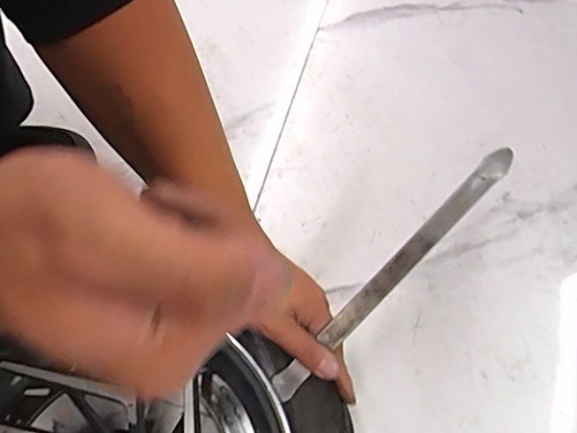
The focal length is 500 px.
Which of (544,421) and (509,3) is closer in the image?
(544,421)

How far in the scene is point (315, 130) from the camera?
636mm

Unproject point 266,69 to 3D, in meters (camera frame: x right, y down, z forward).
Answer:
(-0.030, -0.199, 0.671)

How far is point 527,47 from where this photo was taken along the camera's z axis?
2.279ft

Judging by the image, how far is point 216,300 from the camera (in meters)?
0.134

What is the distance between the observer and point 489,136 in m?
0.621

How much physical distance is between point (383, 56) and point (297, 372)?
0.451m

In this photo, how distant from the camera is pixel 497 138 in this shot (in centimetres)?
61.8

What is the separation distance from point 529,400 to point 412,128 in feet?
1.130

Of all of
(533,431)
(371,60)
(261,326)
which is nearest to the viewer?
(261,326)

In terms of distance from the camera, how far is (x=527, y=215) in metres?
0.588

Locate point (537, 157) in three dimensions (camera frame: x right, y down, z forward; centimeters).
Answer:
(31.3, -7.4, 62.4)

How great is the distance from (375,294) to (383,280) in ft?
0.045

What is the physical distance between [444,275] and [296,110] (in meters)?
0.277

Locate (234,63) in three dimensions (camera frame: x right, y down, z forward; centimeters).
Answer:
(-7.3, -20.9, 67.6)

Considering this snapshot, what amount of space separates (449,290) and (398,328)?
73 mm

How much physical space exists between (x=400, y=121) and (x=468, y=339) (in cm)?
28.9

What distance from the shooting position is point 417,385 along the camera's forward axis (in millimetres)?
506

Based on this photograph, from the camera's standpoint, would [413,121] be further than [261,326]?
Yes

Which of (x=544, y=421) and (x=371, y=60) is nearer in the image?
(x=544, y=421)

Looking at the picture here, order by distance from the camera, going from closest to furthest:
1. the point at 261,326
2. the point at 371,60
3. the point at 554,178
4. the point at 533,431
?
the point at 261,326 → the point at 533,431 → the point at 554,178 → the point at 371,60

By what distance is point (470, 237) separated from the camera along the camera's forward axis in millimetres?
575

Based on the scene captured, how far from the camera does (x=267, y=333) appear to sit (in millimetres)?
405
